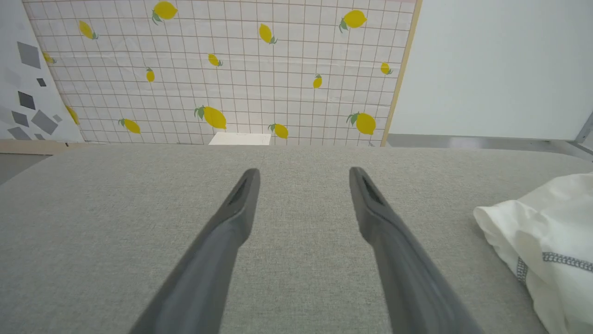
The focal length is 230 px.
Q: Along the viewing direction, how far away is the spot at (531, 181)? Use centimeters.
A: It's roughly 33.1 cm from the lens.
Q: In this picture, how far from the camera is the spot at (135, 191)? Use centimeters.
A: Close to 27.8 cm.
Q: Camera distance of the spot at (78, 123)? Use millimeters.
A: Approximately 870 mm.
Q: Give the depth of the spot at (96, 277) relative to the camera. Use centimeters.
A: The spot at (96, 277) sits about 18.6 cm away.
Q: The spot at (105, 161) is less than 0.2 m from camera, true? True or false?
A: false
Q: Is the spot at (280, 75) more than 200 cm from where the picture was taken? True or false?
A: false
